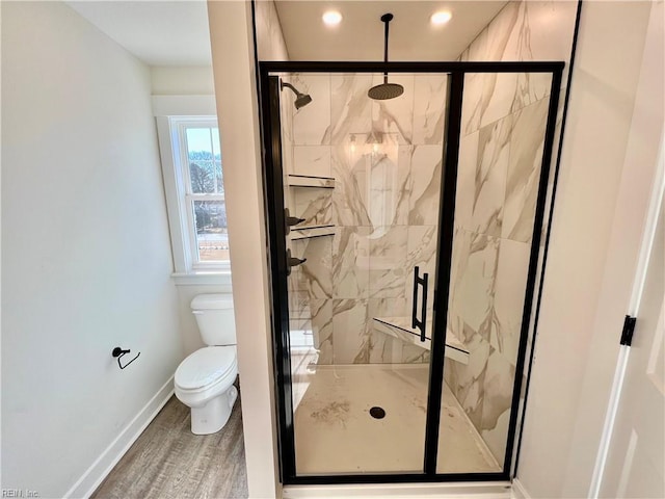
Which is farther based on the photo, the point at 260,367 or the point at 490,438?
the point at 490,438

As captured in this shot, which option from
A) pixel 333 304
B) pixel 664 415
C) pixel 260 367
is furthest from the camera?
pixel 333 304

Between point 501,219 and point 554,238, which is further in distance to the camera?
point 501,219

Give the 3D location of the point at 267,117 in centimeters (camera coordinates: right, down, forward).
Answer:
(-27, -55, 111)

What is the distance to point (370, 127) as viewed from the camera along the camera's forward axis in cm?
215

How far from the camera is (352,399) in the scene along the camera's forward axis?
202cm

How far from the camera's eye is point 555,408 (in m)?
1.13

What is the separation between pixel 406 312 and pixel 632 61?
1.94 meters

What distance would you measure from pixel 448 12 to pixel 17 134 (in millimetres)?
2190

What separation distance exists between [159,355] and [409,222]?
2237 mm

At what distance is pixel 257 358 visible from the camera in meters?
1.11

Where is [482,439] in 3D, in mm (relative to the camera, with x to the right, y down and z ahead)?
(911, 1150, 1621)

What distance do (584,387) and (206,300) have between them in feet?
7.38

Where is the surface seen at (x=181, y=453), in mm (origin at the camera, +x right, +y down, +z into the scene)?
(-923, 1247, 1633)

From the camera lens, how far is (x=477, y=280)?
5.70 feet

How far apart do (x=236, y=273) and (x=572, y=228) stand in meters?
1.32

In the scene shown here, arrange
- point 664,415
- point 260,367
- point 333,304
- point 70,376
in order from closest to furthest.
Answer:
1. point 664,415
2. point 260,367
3. point 70,376
4. point 333,304

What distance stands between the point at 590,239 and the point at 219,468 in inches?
83.5

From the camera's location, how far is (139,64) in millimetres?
1883

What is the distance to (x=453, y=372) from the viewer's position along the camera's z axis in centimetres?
199

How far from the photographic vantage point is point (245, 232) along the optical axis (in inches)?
39.9

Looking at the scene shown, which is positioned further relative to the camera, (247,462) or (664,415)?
(247,462)

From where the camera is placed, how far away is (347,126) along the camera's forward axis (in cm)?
214
